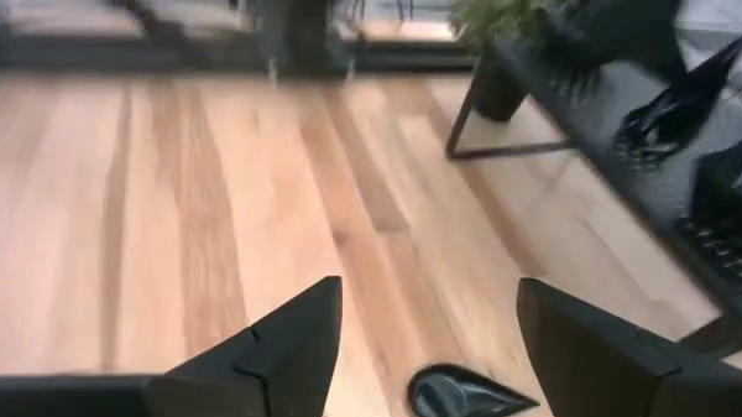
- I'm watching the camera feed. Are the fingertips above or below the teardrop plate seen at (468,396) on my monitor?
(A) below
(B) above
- B
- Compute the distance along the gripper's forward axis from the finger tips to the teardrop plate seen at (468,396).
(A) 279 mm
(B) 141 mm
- B
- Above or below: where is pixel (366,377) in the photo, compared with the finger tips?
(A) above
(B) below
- B
